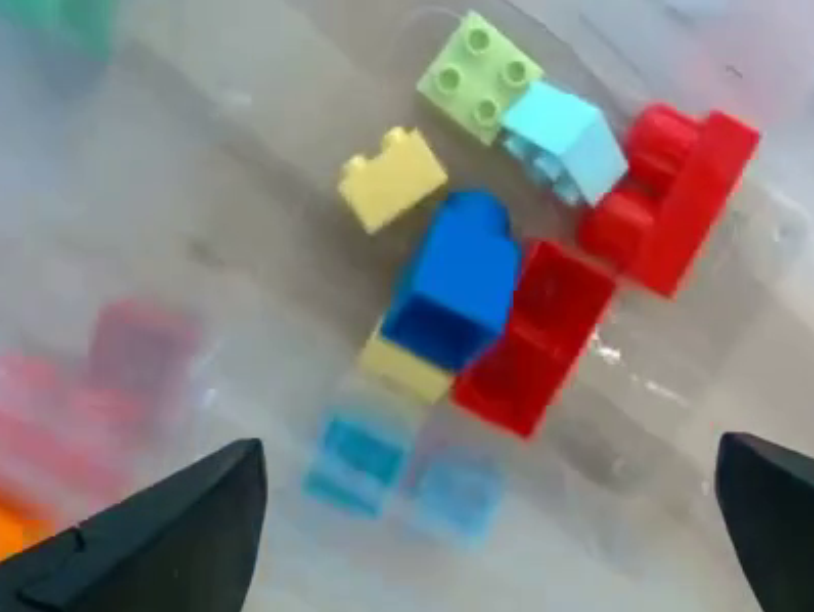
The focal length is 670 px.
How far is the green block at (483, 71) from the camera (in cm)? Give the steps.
True size ≈ 3.3 cm
Opposite edges: (450, 118), (508, 39)
Apparent size = √((508 - 450)² + (118 - 39)²) = 98 px
Distance = focal length × true size / apparent size = 670 × 3.3 / 98 = 22.6 cm
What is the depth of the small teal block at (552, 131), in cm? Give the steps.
True size ≈ 4.4 cm
Opposite edges: (519, 98), (610, 189)
Apparent size = √((610 - 519)² + (189 - 98)²) = 129 px
Distance = focal length × true size / apparent size = 670 × 4.4 / 129 = 22.9 cm
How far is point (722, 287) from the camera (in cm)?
26.7
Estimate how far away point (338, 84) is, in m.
0.24
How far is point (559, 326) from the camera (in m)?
0.23
